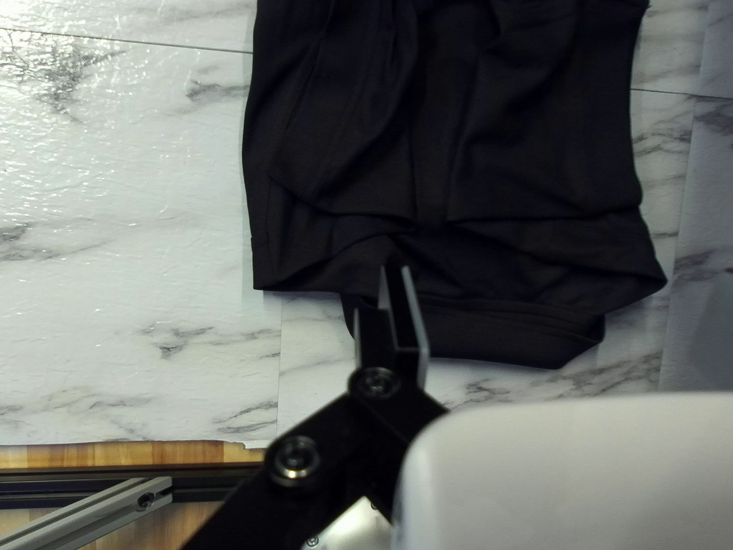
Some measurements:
- Pixel (652, 440) — depth (centimeters)?
- About 7.6 cm.
- Is pixel (553, 49) more in the foreground than pixel (314, 441)?
- Nope.
- If you measured straight from pixel (652, 440) to pixel (314, 441) with a ruler, what would you get (centimeters)?
- About 5.4 cm.
- Depth reading at pixel (261, 277) (centimeters)?
- About 35.9 cm.
